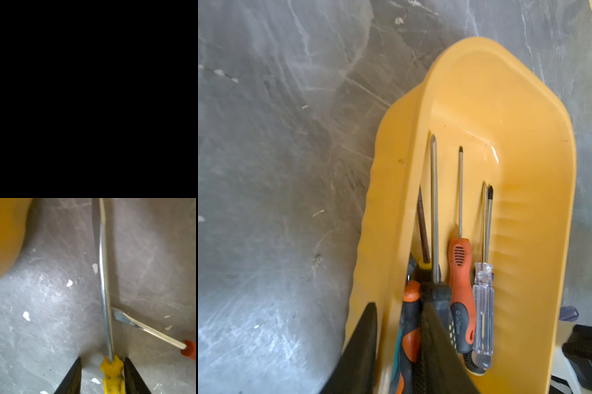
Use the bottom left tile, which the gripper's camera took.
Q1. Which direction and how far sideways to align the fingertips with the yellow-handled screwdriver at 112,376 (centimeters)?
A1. About 1.0 centimeters right.

